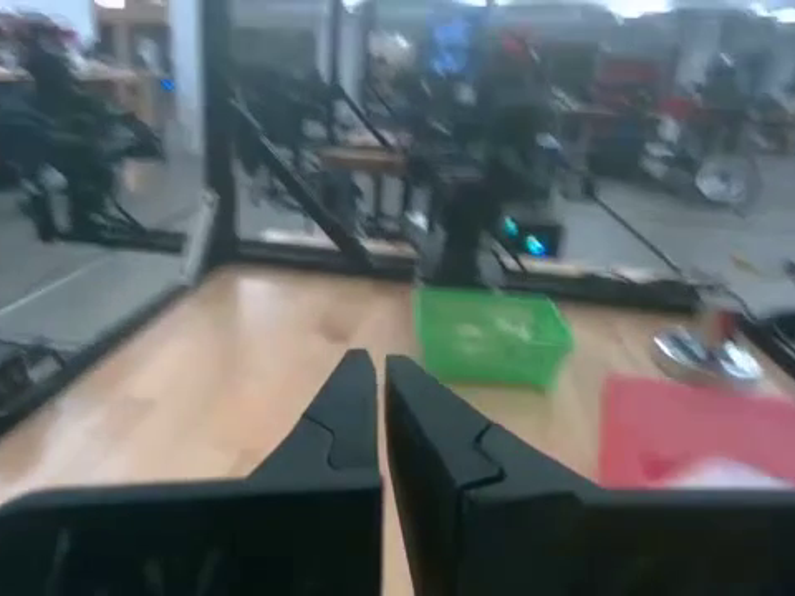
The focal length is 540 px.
The physical width of the green basket at (x=491, y=322) comes out to 14.3 cm.
